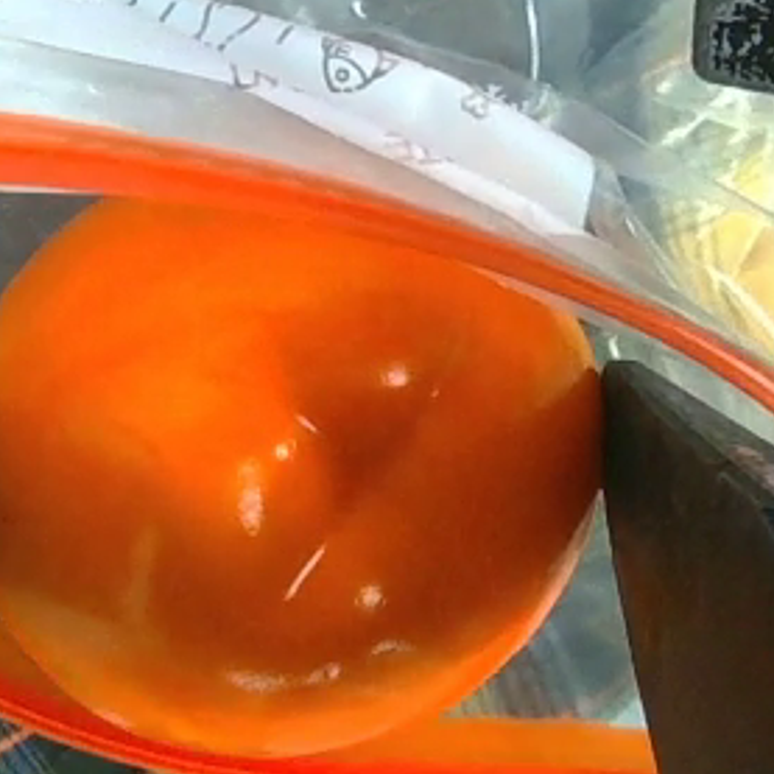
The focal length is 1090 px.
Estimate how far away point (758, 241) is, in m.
0.210
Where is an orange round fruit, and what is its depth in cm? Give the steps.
Pixel: (278, 493)
Edges: (205, 748), (334, 233)
Apparent span = √((334 - 205)² + (748 - 233)²) = 531 px
True span ≈ 5.8 cm
Depth = focal length · true span / apparent span = 1090 · 5.8 / 531 = 11.9 cm
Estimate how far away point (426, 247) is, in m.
0.124
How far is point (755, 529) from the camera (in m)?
0.094
